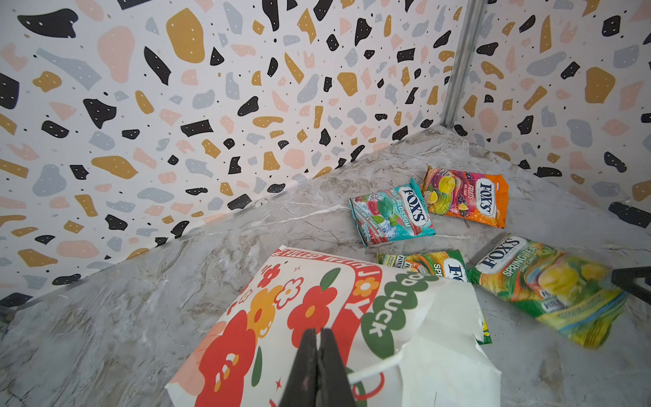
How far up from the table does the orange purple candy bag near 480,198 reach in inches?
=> 1.5 in
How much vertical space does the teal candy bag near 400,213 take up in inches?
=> 1.6 in
